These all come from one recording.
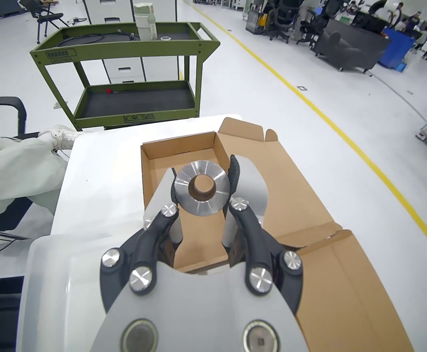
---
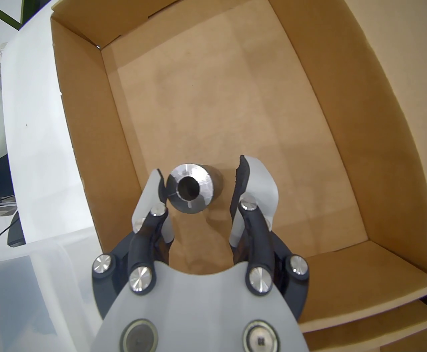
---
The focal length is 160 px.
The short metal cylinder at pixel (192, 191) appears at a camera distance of 0.13 metres.
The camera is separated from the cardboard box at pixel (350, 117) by 0.11 metres.
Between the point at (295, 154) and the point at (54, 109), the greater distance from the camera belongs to the point at (54, 109).
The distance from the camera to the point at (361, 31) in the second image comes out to 0.08 metres.
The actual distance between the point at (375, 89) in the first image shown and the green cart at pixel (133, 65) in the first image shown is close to 3.80 metres.
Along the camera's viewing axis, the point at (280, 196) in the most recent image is 0.15 metres out.
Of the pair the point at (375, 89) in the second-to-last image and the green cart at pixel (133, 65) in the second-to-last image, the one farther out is the point at (375, 89) in the second-to-last image.
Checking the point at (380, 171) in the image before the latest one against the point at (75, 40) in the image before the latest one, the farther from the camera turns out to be the point at (380, 171) in the image before the latest one.
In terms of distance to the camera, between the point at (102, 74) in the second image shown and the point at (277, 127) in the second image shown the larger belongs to the point at (102, 74) in the second image shown.
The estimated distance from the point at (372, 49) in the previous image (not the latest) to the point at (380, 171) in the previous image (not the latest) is 2.88 metres.
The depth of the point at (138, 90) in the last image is 0.18 metres.
